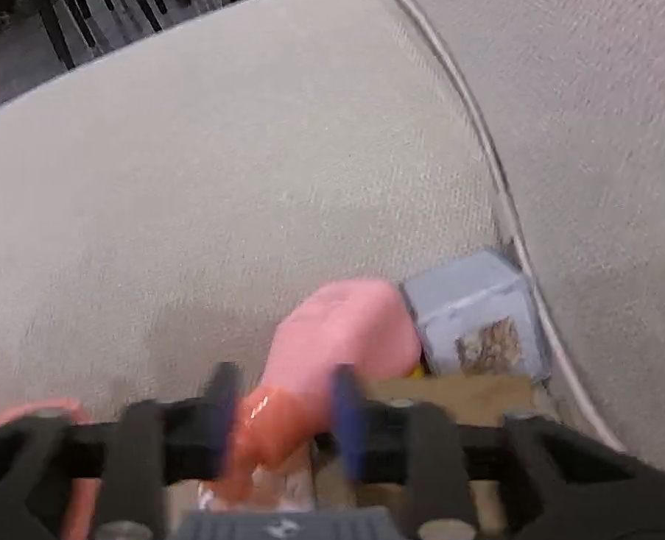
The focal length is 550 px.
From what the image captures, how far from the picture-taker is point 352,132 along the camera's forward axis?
0.24 metres

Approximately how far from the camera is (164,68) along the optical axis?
289mm

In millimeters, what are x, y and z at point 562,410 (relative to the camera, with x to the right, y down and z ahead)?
(79, 48, 173)

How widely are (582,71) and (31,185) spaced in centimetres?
27.0

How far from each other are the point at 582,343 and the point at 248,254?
13.5 centimetres

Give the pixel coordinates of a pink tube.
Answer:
[333, 339]

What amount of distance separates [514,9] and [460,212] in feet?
0.28

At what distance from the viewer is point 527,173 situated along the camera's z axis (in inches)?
7.73

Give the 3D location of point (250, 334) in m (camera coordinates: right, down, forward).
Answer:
(-0.033, 0.026, 0.222)

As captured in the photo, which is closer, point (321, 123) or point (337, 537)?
point (337, 537)

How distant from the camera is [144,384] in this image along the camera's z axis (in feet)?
0.73

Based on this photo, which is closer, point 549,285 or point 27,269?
point 549,285

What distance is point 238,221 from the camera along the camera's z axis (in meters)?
0.23

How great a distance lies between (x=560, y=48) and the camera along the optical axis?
15.7 cm

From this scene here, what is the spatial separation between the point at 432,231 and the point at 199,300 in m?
0.10

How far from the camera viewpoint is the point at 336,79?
256 mm

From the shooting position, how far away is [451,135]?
9.15 inches

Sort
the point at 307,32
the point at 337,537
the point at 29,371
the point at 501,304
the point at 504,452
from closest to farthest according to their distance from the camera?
the point at 337,537 < the point at 504,452 < the point at 501,304 < the point at 29,371 < the point at 307,32
